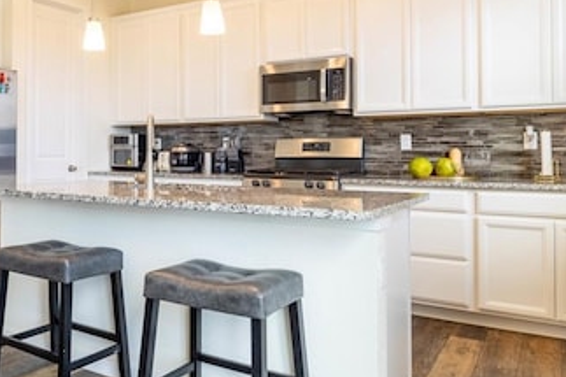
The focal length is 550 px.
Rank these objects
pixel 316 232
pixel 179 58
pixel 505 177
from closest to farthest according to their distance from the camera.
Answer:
pixel 316 232 → pixel 505 177 → pixel 179 58

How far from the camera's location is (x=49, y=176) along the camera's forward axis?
4.51m

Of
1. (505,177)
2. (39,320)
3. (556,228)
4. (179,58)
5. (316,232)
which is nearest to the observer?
(316,232)

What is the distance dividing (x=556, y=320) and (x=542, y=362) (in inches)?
16.0

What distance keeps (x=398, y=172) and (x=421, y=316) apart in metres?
1.04

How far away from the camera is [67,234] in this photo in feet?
8.50

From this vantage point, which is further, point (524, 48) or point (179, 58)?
point (179, 58)

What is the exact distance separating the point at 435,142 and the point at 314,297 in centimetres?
242

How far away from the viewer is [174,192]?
2416mm

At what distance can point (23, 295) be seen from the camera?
277cm

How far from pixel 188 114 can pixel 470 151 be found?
7.34ft

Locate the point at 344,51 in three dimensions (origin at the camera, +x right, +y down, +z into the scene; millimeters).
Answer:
(430, -1011, 4085)

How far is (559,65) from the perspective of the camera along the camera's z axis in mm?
3521

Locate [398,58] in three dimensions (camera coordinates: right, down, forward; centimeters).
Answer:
(78, -91, 393)

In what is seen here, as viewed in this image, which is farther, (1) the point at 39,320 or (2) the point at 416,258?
(2) the point at 416,258

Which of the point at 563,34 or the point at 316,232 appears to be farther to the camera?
the point at 563,34

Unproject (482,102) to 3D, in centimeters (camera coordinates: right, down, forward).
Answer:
(124, -56, 372)

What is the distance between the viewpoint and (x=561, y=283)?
3.38 m

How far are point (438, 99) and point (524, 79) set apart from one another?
499 millimetres

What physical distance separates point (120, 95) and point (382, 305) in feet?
12.4

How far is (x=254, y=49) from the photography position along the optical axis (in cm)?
440

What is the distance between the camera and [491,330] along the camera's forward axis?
11.8 feet

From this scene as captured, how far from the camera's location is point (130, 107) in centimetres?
499
